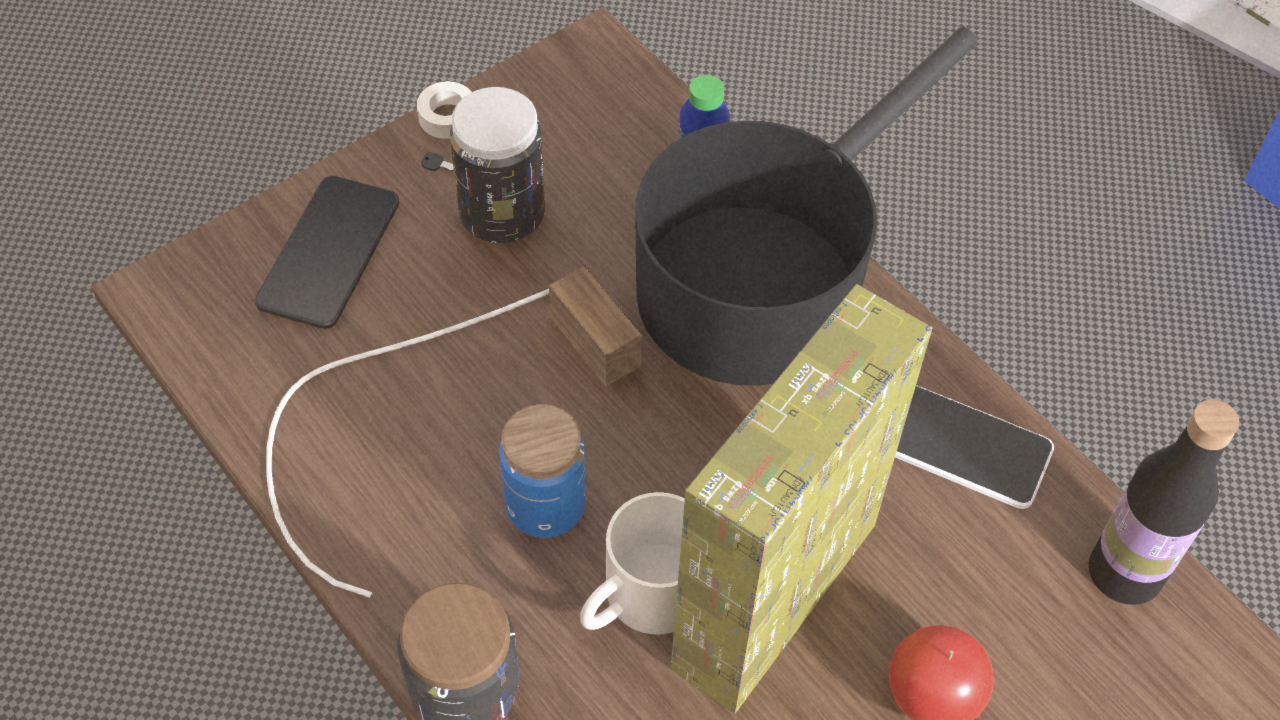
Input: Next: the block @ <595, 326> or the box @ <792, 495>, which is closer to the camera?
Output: the box
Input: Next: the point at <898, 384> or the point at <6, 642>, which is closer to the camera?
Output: the point at <898, 384>
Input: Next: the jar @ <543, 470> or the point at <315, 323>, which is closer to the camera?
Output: the jar @ <543, 470>
